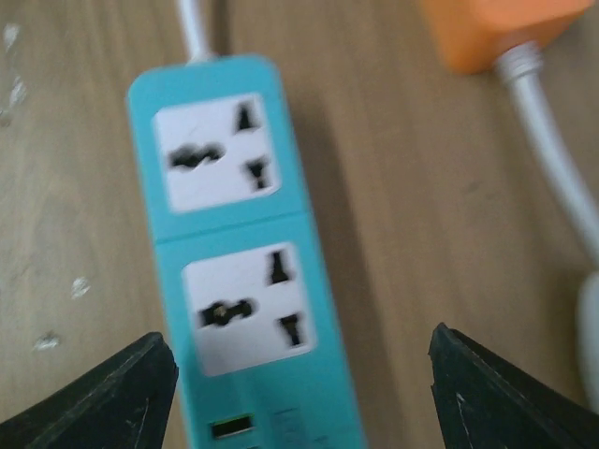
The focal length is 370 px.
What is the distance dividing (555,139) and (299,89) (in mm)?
107

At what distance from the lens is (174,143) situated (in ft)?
0.371

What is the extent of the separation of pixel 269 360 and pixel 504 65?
148 mm

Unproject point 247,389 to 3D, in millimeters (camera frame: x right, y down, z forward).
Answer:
(-15, 47, 104)

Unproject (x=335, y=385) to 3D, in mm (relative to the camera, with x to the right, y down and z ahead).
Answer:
(10, 47, 107)

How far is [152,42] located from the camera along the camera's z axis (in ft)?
0.489

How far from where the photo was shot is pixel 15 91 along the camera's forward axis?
0.141m

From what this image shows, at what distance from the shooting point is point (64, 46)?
14.5 cm

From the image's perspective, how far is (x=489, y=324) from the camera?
14.5 centimetres

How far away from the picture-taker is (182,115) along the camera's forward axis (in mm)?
114

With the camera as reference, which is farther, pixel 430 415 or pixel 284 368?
pixel 430 415

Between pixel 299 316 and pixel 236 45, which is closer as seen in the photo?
pixel 299 316

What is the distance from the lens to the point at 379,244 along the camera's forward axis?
0.146m

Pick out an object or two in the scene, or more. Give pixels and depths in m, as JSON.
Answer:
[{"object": "orange strip", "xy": [496, 28], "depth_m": 0.132}, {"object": "teal strip", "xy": [233, 263], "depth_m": 0.110}]

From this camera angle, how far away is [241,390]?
104 millimetres

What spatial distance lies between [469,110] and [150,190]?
0.437ft

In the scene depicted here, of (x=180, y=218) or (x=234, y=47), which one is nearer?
(x=180, y=218)

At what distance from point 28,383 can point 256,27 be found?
16.1 cm
